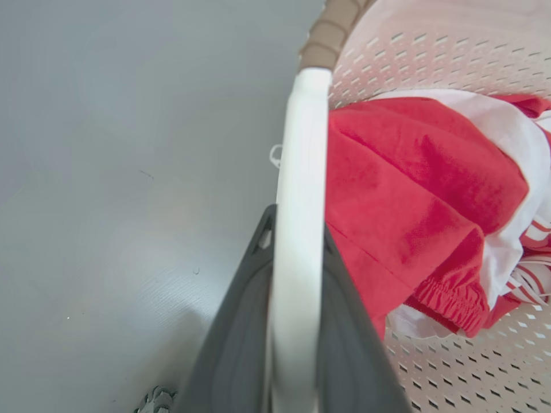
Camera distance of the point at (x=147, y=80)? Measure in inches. 8.6 in
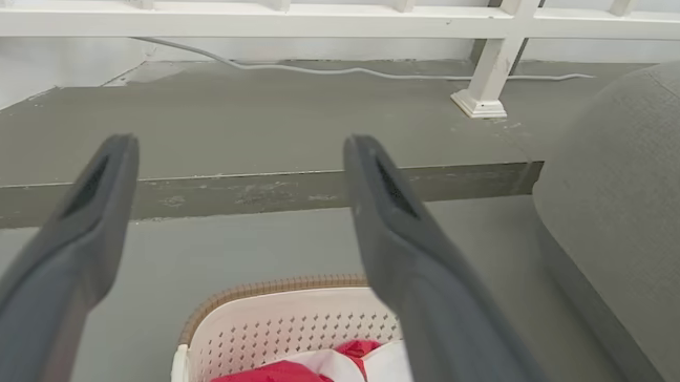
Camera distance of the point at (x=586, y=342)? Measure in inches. 28.4 in
